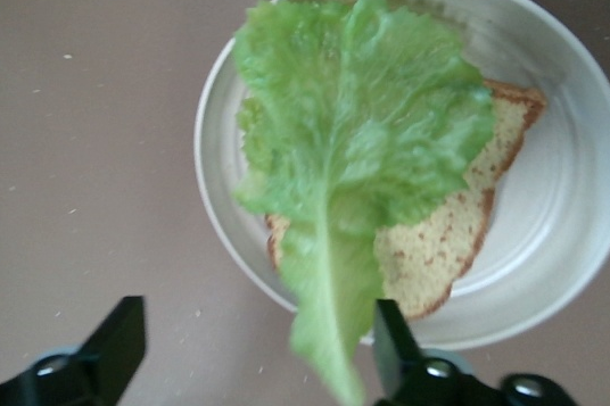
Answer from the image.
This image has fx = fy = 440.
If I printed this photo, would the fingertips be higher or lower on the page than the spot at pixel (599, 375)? higher
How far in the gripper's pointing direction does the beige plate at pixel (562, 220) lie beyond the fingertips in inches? 1.6 inches
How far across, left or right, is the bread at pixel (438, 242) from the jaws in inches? 3.3 inches to the right
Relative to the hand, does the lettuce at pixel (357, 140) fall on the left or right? right
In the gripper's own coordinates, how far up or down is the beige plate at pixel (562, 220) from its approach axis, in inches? 0.9 inches up
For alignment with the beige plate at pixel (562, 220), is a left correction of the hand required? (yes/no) no
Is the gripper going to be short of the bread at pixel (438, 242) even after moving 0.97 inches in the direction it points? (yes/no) yes
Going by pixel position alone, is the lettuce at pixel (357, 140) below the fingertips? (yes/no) no
